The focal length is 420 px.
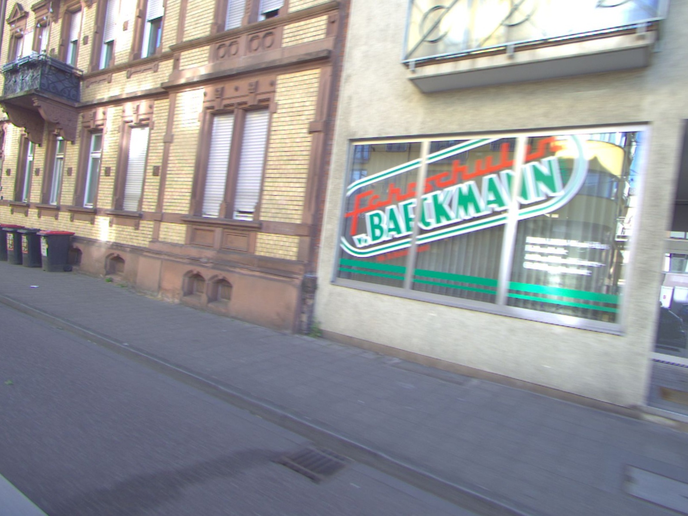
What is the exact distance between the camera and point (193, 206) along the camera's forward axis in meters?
9.16

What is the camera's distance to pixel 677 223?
7.73 m

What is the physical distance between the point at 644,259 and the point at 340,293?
419 cm

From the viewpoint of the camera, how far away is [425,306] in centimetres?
601

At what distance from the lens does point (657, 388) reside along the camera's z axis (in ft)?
17.5

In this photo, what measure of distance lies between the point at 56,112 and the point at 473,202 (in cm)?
1233

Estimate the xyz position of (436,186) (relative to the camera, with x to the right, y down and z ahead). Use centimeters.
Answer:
(143, -106, 651)

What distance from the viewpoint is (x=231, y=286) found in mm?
8454

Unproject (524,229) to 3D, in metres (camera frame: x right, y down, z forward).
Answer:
(2.50, -0.37, 5.72)

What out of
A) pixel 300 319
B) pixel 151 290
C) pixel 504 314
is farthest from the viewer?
pixel 151 290

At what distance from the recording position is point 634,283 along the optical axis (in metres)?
4.52

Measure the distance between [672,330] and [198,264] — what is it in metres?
9.32

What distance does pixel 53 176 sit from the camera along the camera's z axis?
46.6ft

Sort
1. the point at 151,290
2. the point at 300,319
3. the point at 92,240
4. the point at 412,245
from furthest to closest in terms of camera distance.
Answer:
the point at 92,240
the point at 151,290
the point at 300,319
the point at 412,245

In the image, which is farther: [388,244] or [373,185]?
[373,185]

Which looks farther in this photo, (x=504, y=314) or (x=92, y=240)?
(x=92, y=240)

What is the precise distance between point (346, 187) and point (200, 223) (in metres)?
3.48

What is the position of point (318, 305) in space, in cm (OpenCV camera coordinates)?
(-42, 77, 718)

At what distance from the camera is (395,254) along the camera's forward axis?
6.48m

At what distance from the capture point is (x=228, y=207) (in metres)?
8.63

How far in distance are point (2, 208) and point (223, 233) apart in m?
12.4

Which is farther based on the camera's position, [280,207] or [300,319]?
[280,207]

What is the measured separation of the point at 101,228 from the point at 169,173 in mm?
3320
